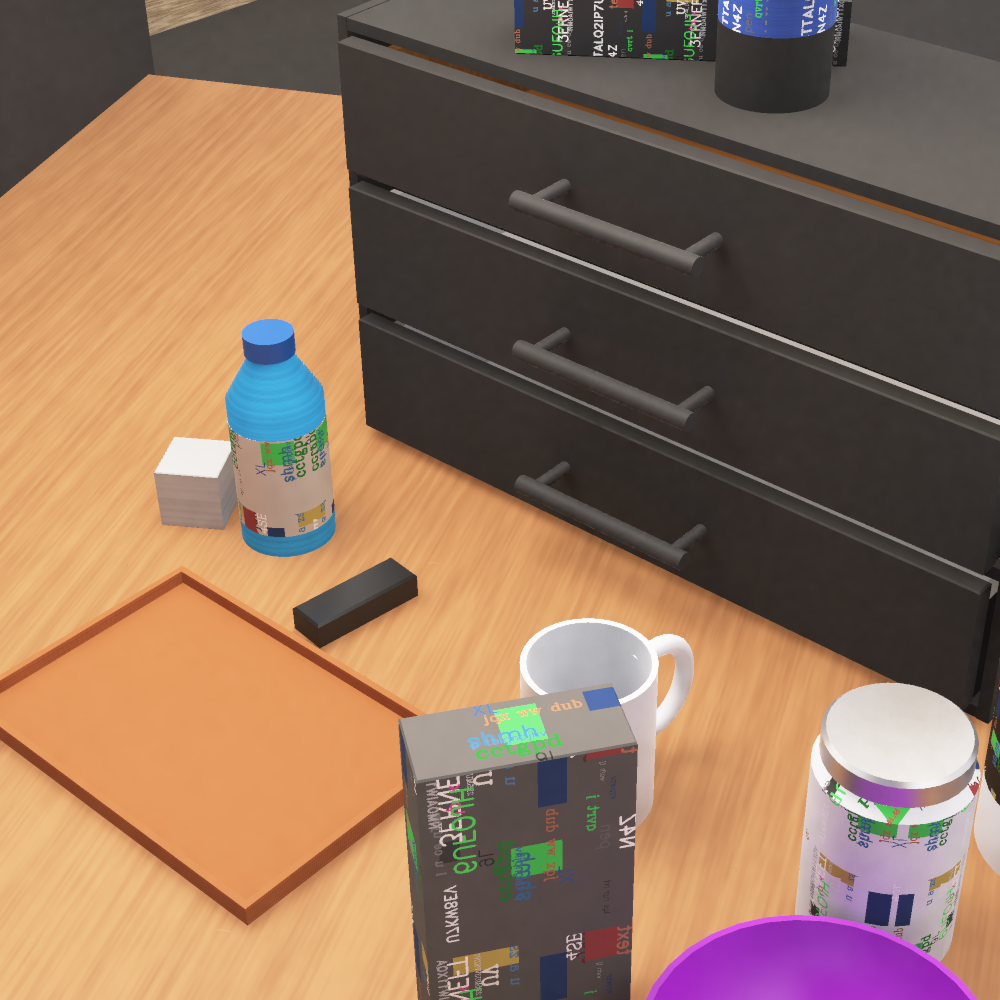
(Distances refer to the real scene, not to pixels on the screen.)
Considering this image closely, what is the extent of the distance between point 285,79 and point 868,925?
10.744ft

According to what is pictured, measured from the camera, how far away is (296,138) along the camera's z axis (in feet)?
5.28

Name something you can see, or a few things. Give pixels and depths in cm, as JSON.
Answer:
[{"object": "bottle", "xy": [279, 445], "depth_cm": 106.6}]

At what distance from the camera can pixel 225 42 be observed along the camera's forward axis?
13.207 ft

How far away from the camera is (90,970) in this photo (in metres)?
0.85

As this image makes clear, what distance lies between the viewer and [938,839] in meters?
0.78

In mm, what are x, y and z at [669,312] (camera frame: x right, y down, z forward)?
(90, -100, 982)

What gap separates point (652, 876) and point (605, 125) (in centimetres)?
38.3

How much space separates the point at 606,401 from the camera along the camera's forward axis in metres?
1.05

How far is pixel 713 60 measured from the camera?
3.277 feet

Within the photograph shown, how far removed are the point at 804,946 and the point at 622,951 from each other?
0.09 m

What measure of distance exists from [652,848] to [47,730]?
0.33m

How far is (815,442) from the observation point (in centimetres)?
95.5

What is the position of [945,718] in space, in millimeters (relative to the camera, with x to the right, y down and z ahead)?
(193, 95, 799)

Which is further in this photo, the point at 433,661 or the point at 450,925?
the point at 433,661

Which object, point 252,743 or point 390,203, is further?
point 390,203

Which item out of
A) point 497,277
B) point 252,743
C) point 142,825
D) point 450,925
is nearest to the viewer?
point 450,925

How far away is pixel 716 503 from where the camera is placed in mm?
1025
